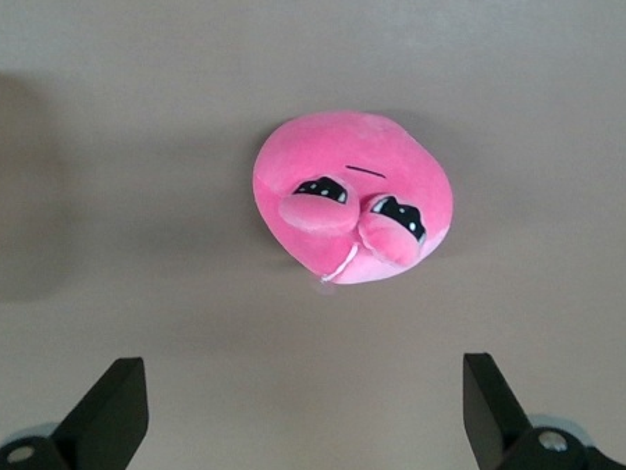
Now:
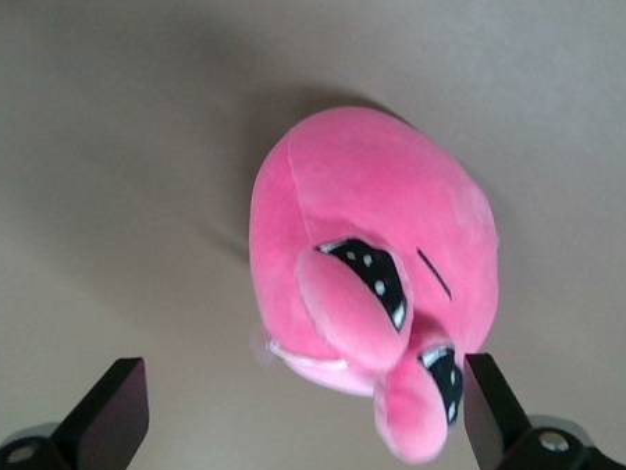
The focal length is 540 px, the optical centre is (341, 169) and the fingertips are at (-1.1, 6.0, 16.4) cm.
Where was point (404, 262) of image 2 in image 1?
[340, 176]
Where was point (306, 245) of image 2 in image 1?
[280, 201]
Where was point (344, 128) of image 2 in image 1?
[275, 139]
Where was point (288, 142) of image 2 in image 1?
[254, 170]
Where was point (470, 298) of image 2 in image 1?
[402, 171]
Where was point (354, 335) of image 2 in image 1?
[319, 218]
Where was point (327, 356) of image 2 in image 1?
[344, 255]
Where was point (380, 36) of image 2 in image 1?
[270, 84]
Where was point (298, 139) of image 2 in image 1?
[257, 164]
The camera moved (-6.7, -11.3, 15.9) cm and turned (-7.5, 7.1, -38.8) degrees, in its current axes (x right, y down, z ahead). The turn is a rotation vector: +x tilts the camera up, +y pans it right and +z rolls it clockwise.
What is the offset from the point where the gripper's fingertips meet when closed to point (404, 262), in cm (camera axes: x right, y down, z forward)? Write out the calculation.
Match in image 1: (340, 176)
Lens distortion: small
Without the rotation = (340, 176) rotated by (7.5, -7.1, 38.8) degrees = (297, 86)
Shift in y = 86 - 262 = -176 px
Pixels from centre = 86 - 169 = -83 px
Depth = (focal length * move down - pixels from centre * move ahead) / shift = (540 * (-11.3) - (-83) * 15.9) / (-176) = (-6102 - (-1319.7)) / (-176) = -4782.3 / (-176) = 27.2 cm
Right of the camera = (x - centre x) * depth / focal length = (404 - 341) * 27.2 / 540 = 3.2 cm
Down from the camera = (y - centre y) * depth / focal length = (262 - 169) * 27.2 / 540 = 4.7 cm
From the fingertips = (right, down, depth) - fingertips = (3.2, 4.7, 27.2) - (-1.1, 6.0, 16.4) = (4.3, -1.3, 10.8) cm
Between the fingers? no
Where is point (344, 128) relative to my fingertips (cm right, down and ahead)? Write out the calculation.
Match in image 1: (275, 139)
Lens distortion: small
Without the rotation = (275, 139) rotated by (7.5, -7.1, 38.8) degrees = (267, 12)
Shift in y = 12 - 128 = -116 px
Pixels from centre = 12 - 169 = -157 px
Depth = (focal length * move down - pixels from centre * move ahead) / shift = (540 * (-11.3) - (-157) * 15.9) / (-116) = (-6102 - (-2496.3)) / (-116) = -3605.7 / (-116) = 31.1 cm
Right of the camera = (x - centre x) * depth / focal length = (344 - 341) * 31.1 / 540 = 0.2 cm
Down from the camera = (y - centre y) * depth / focal length = (128 - 169) * 31.1 / 540 = -2.4 cm
From the fingertips = (right, down, depth) - fingertips = (0.2, -2.4, 31.1) - (-1.1, 6.0, 16.4) = (1.3, -8.4, 14.7) cm
Between the fingers? no
